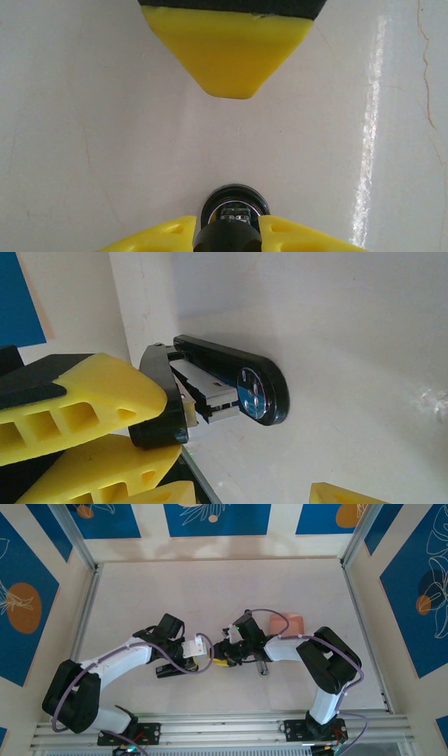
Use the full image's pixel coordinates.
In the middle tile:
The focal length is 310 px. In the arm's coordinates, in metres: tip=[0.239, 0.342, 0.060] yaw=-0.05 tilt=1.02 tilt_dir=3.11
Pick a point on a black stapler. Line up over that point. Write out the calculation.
Black stapler: pixel (235, 382)
Where the gripper would land: (363, 443)
Gap right in the picture ≈ -0.079 m
Gap up in the picture ≈ -0.006 m (measured parallel to the ground, though from here the point appears above the landing spot)
Picture right, in the arm's axes = (cos(yaw), sin(yaw)) = (cos(-0.05), sin(-0.05)) = (0.999, -0.050)
Picture up, in the arm's axes = (-sin(yaw), cos(yaw)) = (0.050, 0.999)
Move = gap right × picture right + gap up × picture up = -0.079 × (0.999, -0.050) + (-0.006) × (0.050, 0.999) = (-0.079, -0.002) m
Target = tip + move = (0.239, 0.342) + (-0.079, -0.002) = (0.160, 0.340) m
Distance to move = √((-0.079)² + (-0.002)²) = 0.079 m
Already lined up (within 0.02 m)? 0.079 ≥ 0.02, so no
